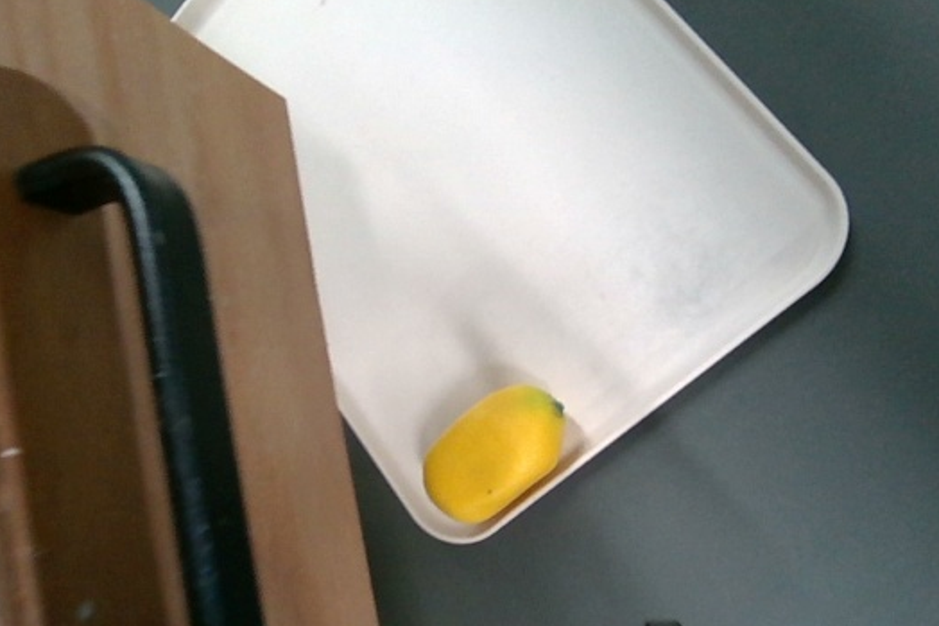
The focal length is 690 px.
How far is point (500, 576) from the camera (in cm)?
38.1
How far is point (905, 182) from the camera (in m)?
0.305
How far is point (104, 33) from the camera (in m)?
0.165
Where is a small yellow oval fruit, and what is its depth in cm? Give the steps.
Location: (495, 451)
Opposite edges: (435, 502), (559, 405)
Apparent size = √((559 − 435)² + (502 − 405)²) = 157 px
Actual size ≈ 7.9 cm
Distance = focal length × actual size ÷ apparent size = 690 × 7.9 ÷ 157 = 34.7 cm
